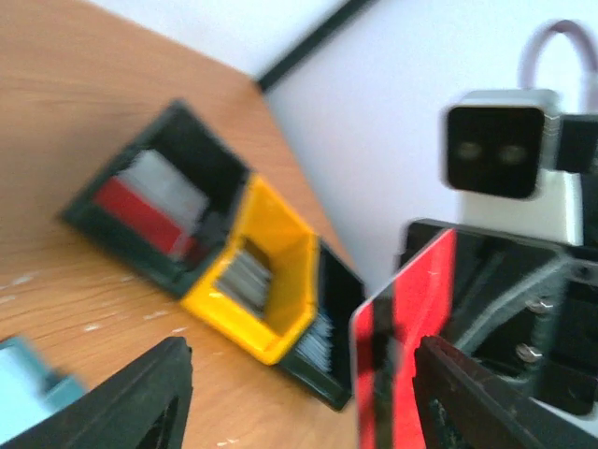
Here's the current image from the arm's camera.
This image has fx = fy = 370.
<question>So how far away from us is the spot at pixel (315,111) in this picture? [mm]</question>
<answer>812 millimetres</answer>
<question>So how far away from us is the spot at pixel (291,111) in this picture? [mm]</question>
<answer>839 millimetres</answer>
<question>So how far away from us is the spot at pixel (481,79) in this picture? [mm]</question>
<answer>657 millimetres</answer>
